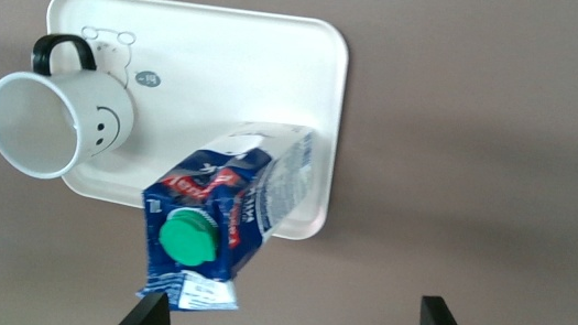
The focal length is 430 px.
Up or down in image to aim the fingers at the tray at (x=200, y=67) - up
the white cup at (x=50, y=122) left-right offset from the gripper axis - 0.277 m to the left
the black handle at (x=44, y=44) horizontal side vs hand - left
the tray at (x=200, y=67) horizontal offset from tool tip - 0.114 m to the left
the green cap at (x=188, y=235) lateral offset from the gripper axis - 0.069 m to the left
tool-frame up/down offset to the black handle at (x=44, y=44) - 0.129 m up
remaining stroke from the fingertips to the black handle at (x=44, y=44) - 0.228 m
